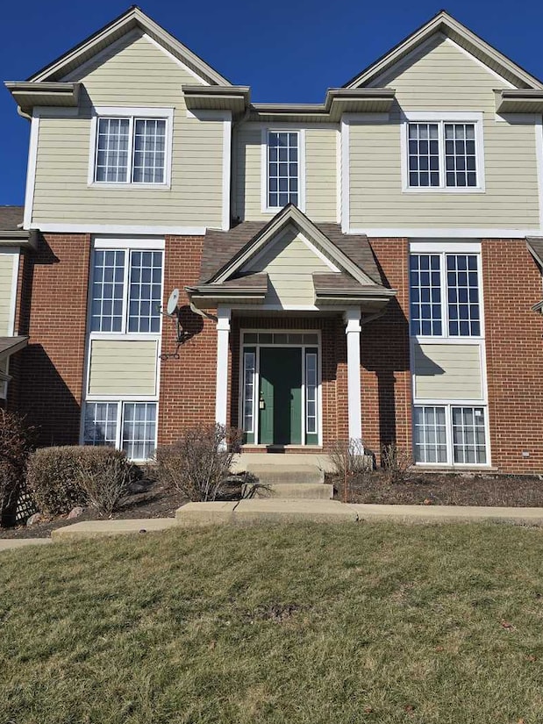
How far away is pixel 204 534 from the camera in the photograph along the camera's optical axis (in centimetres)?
643

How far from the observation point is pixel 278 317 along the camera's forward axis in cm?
1323

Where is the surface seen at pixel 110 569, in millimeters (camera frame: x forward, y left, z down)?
(5530, 1540, 1976)

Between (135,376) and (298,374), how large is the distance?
3696 millimetres

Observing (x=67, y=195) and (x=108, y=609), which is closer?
(x=108, y=609)

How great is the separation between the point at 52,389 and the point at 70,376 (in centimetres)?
48

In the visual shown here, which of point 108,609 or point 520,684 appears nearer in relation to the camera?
point 520,684

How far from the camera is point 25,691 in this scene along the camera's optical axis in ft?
11.2

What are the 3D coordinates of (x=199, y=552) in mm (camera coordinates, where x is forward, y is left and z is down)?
(5859, 728, 1926)

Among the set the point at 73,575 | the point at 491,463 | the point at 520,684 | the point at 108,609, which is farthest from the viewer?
the point at 491,463

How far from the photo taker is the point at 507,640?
404 centimetres

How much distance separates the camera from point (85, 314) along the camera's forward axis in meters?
13.0

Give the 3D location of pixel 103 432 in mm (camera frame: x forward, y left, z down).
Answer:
(12893, 3721, 1560)

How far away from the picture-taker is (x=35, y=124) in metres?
13.7

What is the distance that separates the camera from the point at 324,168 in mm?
14172

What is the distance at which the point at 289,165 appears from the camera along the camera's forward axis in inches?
560

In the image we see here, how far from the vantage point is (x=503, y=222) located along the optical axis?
13.4 meters

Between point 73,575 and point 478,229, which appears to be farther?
point 478,229

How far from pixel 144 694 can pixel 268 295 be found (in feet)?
30.4

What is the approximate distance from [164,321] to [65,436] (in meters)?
3.30

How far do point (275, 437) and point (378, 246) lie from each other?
4.97m

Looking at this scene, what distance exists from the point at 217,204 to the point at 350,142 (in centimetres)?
345

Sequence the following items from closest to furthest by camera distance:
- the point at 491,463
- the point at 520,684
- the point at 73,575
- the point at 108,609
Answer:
the point at 520,684 < the point at 108,609 < the point at 73,575 < the point at 491,463
